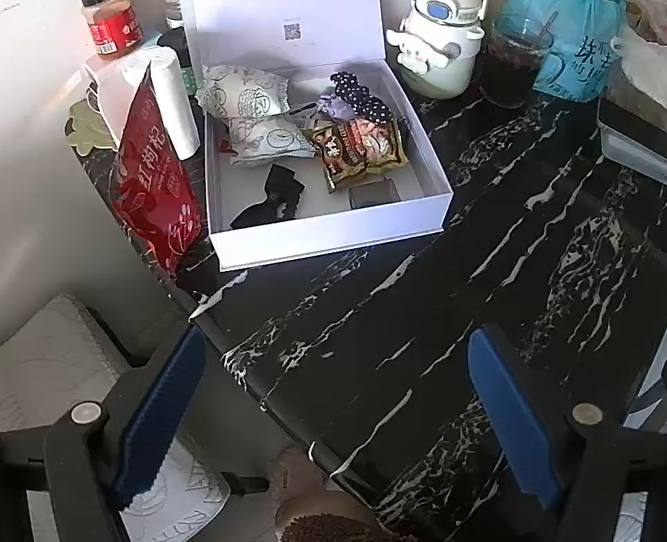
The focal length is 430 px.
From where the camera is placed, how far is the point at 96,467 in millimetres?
65

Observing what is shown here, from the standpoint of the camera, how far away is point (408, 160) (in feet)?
1.351

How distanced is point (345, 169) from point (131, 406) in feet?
1.136

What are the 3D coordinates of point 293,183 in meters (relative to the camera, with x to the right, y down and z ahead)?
(-0.039, -0.084, 0.402)

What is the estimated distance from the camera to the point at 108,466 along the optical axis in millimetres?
66

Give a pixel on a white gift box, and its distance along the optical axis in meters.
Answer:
(337,229), 0.343 meters

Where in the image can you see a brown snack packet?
[361,153]

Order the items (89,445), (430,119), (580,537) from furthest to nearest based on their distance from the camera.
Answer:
1. (430,119)
2. (89,445)
3. (580,537)

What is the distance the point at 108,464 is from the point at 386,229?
31.9cm

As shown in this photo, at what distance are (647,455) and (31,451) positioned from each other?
0.406 ft

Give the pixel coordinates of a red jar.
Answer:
(110,19)

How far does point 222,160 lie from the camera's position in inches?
16.54

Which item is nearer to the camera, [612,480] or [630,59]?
[612,480]

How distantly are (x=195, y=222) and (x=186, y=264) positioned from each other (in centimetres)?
4.1

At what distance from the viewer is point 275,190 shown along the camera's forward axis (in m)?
0.399

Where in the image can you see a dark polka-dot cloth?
(358,97)

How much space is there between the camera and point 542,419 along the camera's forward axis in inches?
3.04

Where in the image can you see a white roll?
[168,101]

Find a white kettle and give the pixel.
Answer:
[441, 35]

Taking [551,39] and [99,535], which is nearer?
[99,535]

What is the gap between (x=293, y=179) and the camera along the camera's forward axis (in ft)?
1.325

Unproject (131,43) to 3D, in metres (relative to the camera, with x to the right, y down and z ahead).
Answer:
(-0.267, -0.288, 0.452)

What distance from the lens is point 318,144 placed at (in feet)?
1.321
